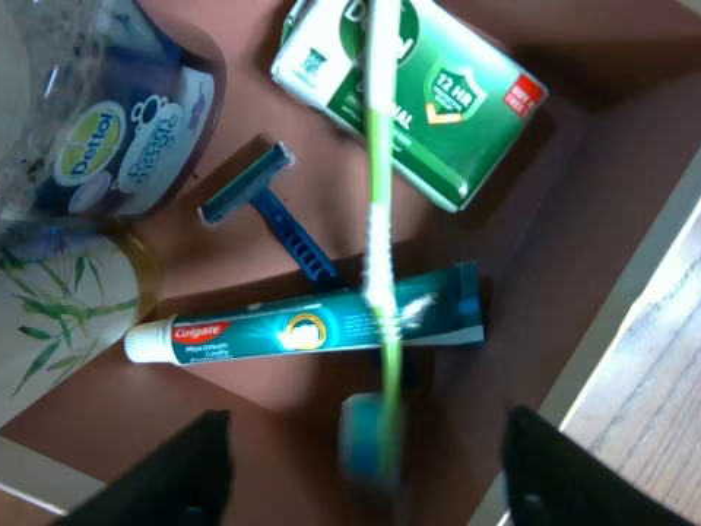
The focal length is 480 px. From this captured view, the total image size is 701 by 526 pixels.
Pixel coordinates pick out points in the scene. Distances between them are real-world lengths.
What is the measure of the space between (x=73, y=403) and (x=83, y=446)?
0.021 metres

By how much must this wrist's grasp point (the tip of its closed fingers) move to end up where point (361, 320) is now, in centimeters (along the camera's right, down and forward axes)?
(0.4, -1.2, 8.4)

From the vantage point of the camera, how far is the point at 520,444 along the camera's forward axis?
77 millimetres

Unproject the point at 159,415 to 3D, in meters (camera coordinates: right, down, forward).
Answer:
(-0.072, 0.057, 0.179)

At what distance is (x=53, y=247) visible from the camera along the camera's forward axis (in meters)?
0.139

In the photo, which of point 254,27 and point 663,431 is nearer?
point 254,27

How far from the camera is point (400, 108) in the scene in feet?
0.543

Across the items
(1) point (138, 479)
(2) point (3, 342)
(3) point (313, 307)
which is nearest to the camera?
(1) point (138, 479)

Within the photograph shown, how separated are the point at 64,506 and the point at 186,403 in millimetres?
69

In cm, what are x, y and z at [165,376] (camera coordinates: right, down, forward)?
(-7.9, 4.8, 20.3)

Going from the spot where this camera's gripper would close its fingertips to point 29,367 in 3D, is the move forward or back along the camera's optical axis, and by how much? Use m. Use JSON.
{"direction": "forward", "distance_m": 0.021}

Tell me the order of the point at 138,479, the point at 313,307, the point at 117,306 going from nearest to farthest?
the point at 138,479
the point at 117,306
the point at 313,307

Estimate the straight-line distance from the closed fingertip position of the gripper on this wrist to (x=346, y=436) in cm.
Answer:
10.9

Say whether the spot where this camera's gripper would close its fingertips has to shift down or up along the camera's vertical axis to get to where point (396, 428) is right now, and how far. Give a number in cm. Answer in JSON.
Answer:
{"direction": "down", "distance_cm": 3.4}

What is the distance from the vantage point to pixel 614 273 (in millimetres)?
125

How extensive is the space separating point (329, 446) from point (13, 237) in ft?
0.501

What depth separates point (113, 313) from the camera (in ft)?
0.524

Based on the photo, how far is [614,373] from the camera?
8.47 inches

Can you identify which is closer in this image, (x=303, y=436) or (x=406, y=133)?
(x=406, y=133)

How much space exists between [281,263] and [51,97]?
0.117 m

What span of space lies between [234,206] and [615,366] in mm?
183

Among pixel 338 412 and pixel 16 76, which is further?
pixel 338 412

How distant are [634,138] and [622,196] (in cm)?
2.5

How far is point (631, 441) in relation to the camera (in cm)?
22.1

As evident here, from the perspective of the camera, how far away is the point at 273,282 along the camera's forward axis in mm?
206

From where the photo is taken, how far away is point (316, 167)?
19.7 cm

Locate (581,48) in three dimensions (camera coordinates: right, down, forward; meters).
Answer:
(0.078, -0.072, 0.157)
